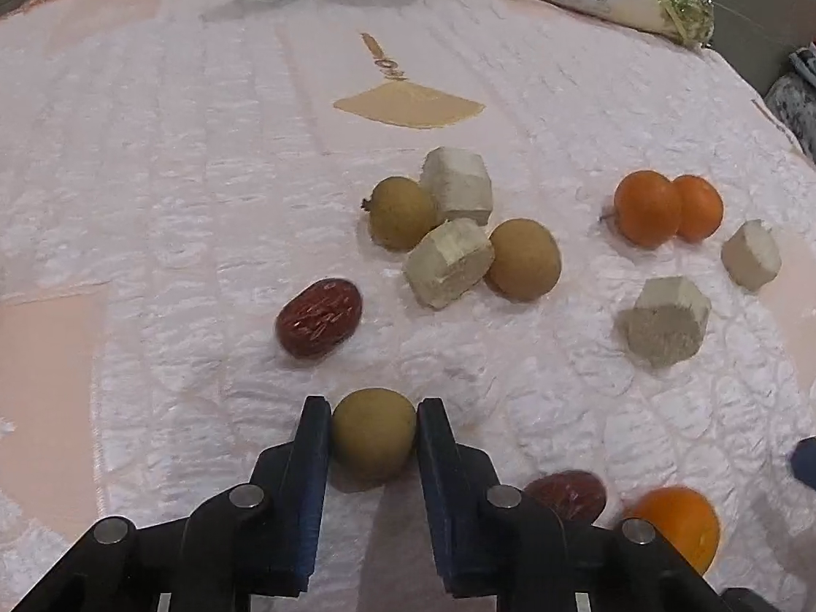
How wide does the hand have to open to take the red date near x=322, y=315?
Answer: 1.9 centimetres
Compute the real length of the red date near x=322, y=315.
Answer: 2.9 centimetres
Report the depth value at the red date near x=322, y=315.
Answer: 13.0 centimetres
